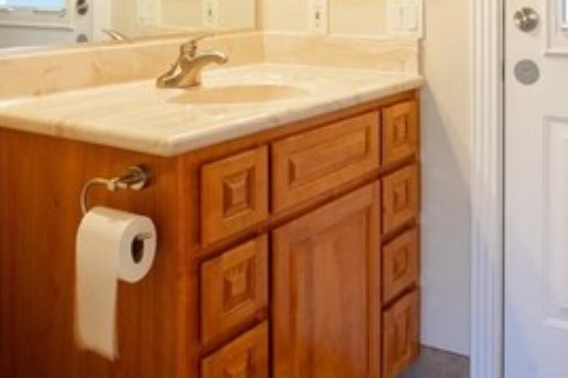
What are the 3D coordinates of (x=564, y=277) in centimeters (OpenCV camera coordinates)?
(72, 22, 222)

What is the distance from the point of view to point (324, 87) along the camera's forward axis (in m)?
2.07

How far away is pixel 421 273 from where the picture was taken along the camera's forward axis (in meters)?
2.40

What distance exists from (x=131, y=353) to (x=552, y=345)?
122 cm

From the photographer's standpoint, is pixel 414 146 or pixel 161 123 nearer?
pixel 161 123

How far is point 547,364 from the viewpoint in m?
2.29

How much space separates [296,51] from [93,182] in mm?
1135

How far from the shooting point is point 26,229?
1.68m

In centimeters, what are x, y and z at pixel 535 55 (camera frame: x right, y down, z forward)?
(64, -34, 214)

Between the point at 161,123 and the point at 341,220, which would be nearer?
the point at 161,123

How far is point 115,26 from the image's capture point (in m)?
2.08

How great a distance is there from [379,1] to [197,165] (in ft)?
3.53

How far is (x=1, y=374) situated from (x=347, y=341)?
2.55 feet

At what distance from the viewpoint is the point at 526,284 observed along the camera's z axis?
2.28 m

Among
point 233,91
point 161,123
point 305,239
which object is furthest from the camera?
point 233,91

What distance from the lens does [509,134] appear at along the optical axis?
222cm

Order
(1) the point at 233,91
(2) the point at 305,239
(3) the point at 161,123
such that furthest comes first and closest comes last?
(1) the point at 233,91, (2) the point at 305,239, (3) the point at 161,123

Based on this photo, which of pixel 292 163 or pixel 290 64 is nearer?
pixel 292 163

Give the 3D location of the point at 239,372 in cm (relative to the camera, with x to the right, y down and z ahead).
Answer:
(-9, 34, 165)

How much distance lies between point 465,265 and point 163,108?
1.03 metres

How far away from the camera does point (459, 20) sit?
222 centimetres

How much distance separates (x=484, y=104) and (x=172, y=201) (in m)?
1.08

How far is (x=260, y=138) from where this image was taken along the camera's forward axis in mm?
1644
